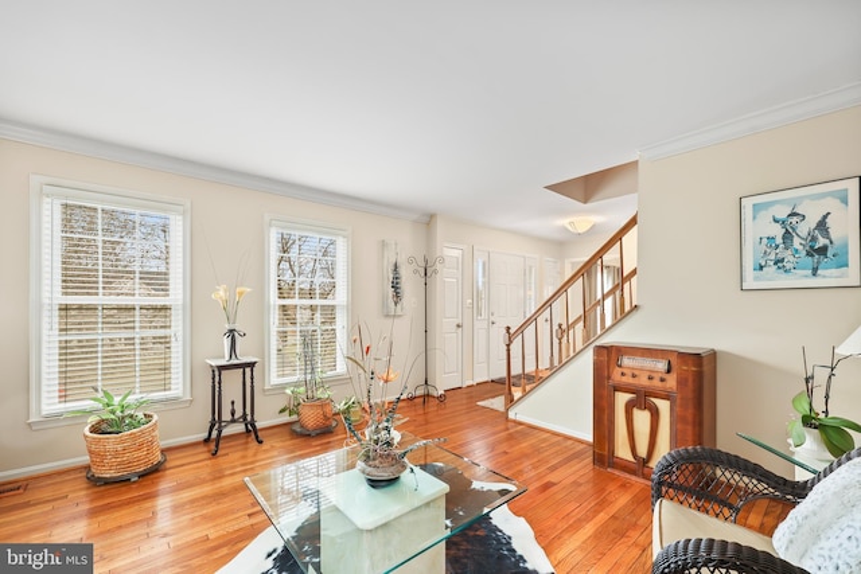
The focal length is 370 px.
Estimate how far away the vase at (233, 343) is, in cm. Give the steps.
Edges: (236, 325), (226, 360)
Actual span ≈ 33.4 cm
Span in the image = √((236 - 226)² + (360 - 325)²) = 36 px
Distance from the camera = focal length × actual span / span in the image = 370 × 33.4 / 36 = 343.3 cm
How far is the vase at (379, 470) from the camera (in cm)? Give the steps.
Edges: (356, 466), (408, 466)
Actual span ≈ 23.3 cm
Span in the image = 408 - 356 = 52 px
Distance from the camera = focal length × actual span / span in the image = 370 × 23.3 / 52 = 165.8 cm
